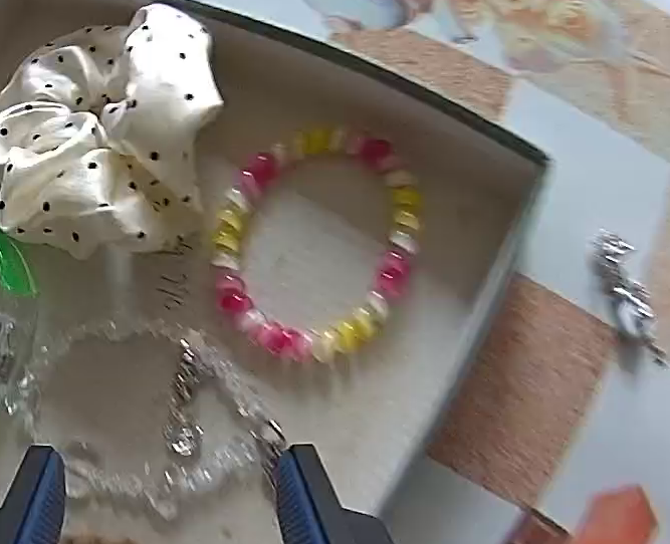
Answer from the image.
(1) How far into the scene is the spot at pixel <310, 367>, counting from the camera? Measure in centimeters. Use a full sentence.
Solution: Along the camera's viewing axis, the spot at pixel <310, 367> is 18.9cm out.
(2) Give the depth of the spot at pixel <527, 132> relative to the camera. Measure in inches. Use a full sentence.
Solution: From the viewpoint of this photo, the spot at pixel <527, 132> is 8.1in away.
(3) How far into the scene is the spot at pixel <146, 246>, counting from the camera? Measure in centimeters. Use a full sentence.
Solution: The spot at pixel <146, 246> appears at a camera distance of 16.8cm.
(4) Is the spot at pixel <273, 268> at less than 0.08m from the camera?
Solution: No
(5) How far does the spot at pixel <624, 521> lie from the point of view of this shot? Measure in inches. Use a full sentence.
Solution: The spot at pixel <624, 521> appears at a camera distance of 7.1in.
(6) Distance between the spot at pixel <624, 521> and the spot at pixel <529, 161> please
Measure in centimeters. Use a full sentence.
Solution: In the real scene, the spot at pixel <624, 521> and the spot at pixel <529, 161> are separated by 11.9cm, point to point.
